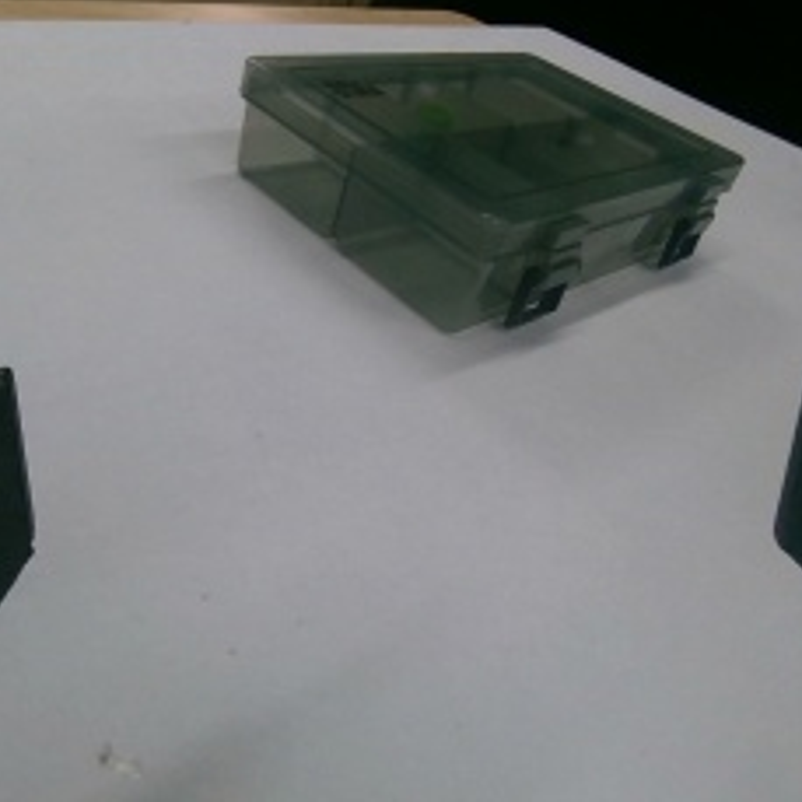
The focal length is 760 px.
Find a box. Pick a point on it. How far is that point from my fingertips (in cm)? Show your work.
Where the fingertips would meet: pixel (389, 395), depth: about 11.2 cm
Box: pixel (376, 152), depth: about 26.2 cm
Ahead = object depth - fingertip depth = 26.2 - 11.2 = 15.0 cm
Right of the fingertips: about 0.9 cm
Down from the fingertips: about -8.1 cm
Straight-line distance = sqrt(ahead^2 + right^2 + down^2) = sqrt(15.0^2 + 0.9^2 + (-8.1)^2) = 17.1 cm
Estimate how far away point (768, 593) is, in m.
0.205
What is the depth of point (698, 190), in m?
0.327
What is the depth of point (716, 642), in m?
0.187
